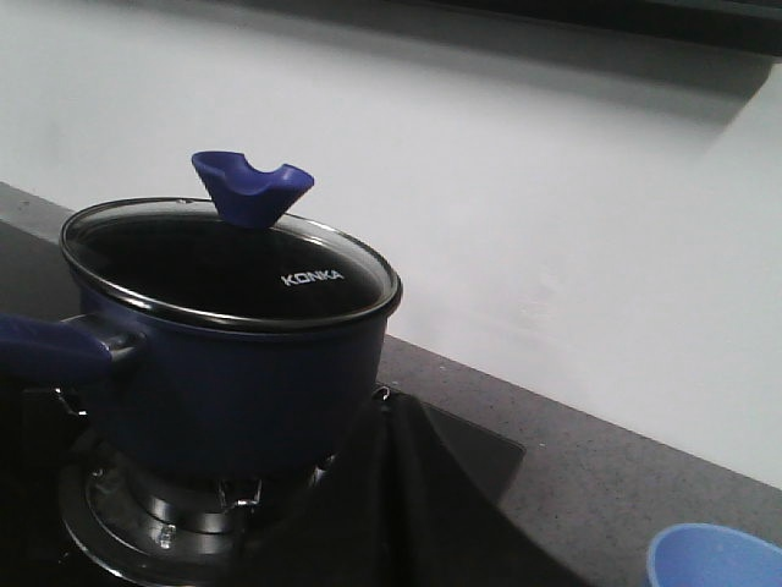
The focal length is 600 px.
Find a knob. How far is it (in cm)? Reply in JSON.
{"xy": [252, 185], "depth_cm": 30.0}
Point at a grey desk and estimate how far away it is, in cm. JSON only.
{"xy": [611, 476], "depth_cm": 45.6}
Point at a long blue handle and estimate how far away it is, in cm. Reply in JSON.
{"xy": [55, 349], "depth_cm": 22.8}
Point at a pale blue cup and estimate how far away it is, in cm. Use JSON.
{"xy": [716, 555], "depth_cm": 24.9}
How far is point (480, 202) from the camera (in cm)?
54.4
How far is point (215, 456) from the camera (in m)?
0.277
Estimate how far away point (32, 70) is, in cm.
74.3
